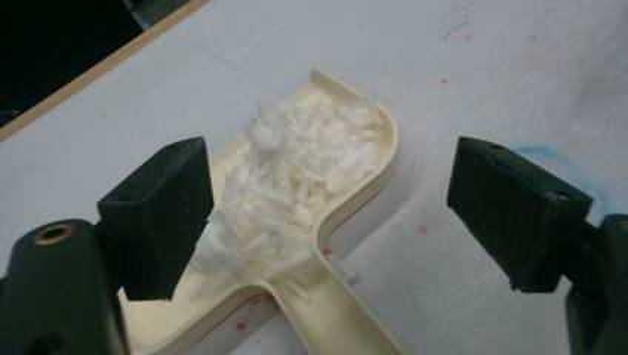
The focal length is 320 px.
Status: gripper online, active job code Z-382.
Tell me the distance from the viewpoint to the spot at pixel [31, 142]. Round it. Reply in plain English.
Approximately 30 cm.
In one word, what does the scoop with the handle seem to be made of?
Plastic
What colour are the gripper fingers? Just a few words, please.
Very dark, nearly black
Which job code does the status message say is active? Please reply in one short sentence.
The active job code is Z-382.
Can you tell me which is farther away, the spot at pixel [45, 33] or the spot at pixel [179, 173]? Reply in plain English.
Looks like the spot at pixel [45, 33].
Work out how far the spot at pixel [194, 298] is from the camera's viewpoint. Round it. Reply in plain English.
Roughly 16 cm from the viewpoint.
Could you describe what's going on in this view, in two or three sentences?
A cream-coloured, scoop-like dustpan holding a heap of white shreds rests on a pale, marked surface. Two dark gripper fingers reach in from the left and right sides. A light brown edge and a dark area show at the upper left.
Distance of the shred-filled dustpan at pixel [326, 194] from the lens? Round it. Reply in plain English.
Looks like 16 cm.
